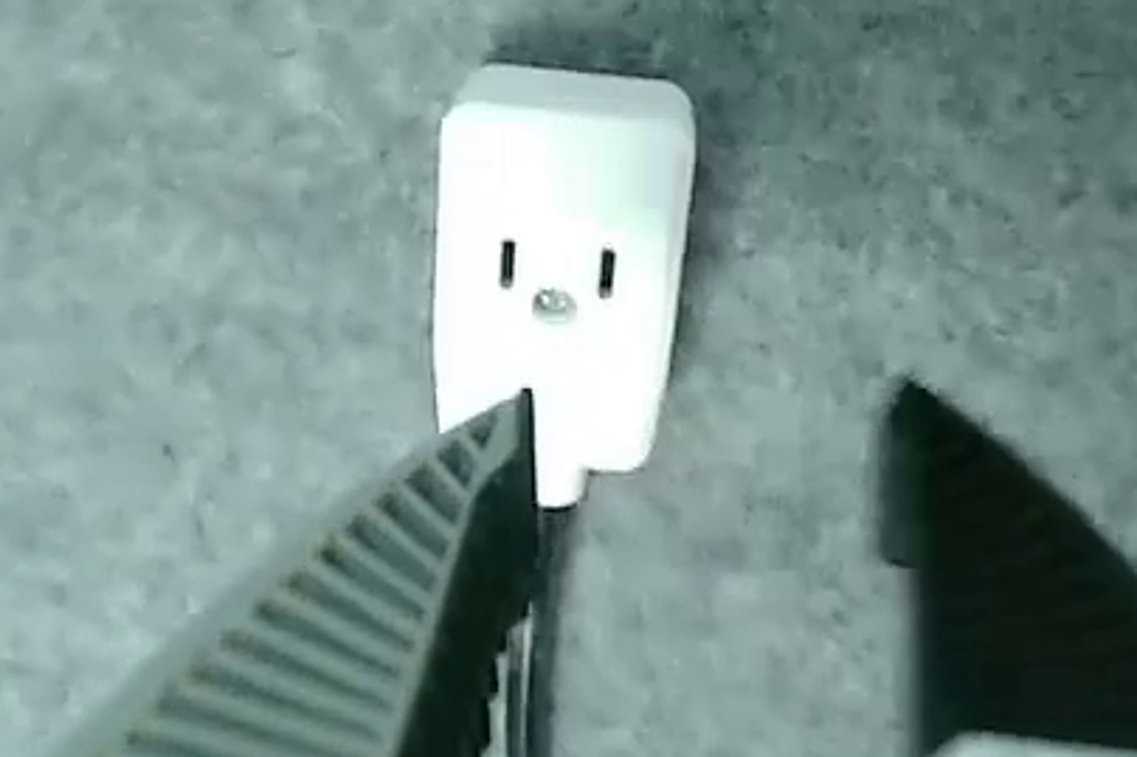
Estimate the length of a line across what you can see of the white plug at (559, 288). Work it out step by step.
True size ≈ 2.9 cm
Edges: (438, 276), (676, 300)
Size in pixels = sqrt((676 - 438)^2 + (300 - 276)^2) = 239 px
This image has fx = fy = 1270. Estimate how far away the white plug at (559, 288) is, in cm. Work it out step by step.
Depth = focal length * true size / size in pixels = 1270 * 2.9 / 239 = 15.4 cm
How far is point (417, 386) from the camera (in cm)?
18.3
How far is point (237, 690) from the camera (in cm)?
8.6
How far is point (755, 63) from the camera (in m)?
0.168
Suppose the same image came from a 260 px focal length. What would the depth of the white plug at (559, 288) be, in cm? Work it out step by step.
Depth = focal length * true size / size in pixels = 260 * 2.9 / 239 = 3.2 cm
